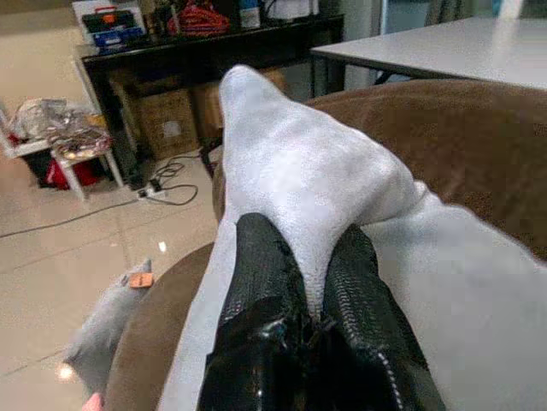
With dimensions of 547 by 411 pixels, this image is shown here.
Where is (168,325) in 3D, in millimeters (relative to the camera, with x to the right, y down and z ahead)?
(-182, 218, 612)

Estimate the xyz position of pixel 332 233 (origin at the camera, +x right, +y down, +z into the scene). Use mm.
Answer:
(13, 7, 74)

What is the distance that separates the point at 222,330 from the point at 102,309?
2.436 feet

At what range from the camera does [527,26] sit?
37.06 inches

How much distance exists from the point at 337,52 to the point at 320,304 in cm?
96.9

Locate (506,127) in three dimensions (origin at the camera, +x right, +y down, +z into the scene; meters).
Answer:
(0.312, -0.100, 0.454)

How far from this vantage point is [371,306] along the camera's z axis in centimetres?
6.0

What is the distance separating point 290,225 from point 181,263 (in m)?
0.762

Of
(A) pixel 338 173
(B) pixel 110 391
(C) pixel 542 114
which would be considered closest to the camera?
(A) pixel 338 173

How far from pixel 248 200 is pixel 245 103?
0.047m

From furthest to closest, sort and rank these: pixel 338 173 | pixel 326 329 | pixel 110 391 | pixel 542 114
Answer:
pixel 110 391 → pixel 542 114 → pixel 338 173 → pixel 326 329

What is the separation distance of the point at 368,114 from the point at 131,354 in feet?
1.942

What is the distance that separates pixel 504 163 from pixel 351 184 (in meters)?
0.446

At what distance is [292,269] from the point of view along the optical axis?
6.7 centimetres

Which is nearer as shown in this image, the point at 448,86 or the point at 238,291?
the point at 238,291

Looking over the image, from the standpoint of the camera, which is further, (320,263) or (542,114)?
(542,114)

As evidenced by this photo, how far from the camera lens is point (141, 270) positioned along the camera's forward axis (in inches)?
31.55

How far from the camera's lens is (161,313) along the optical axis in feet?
2.106

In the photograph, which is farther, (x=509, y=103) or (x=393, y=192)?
(x=509, y=103)

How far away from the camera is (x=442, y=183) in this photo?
0.502m

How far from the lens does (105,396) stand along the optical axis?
21.82 inches

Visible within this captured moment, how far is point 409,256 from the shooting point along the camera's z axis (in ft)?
0.365

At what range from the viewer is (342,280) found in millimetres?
65
